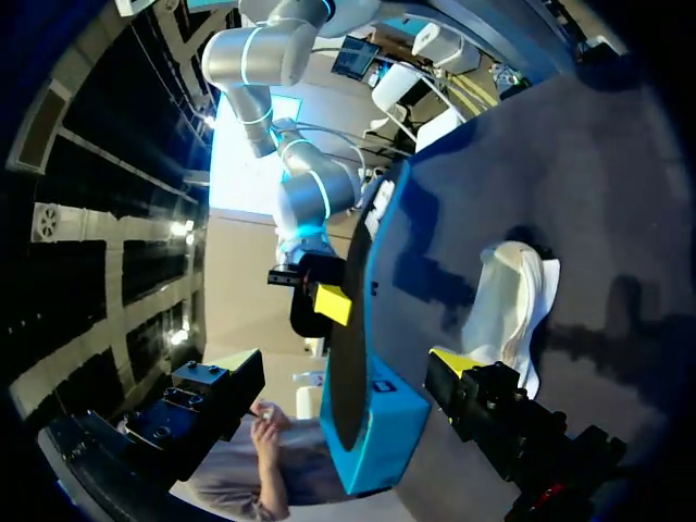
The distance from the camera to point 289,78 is 0.276 m.
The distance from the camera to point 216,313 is 2.232 m.
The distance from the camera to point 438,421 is 0.368 m.
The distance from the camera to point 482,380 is 0.063 m.
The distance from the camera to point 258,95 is 0.392 m.
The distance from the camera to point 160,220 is 3.663 m.
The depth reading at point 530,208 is 0.265 m.
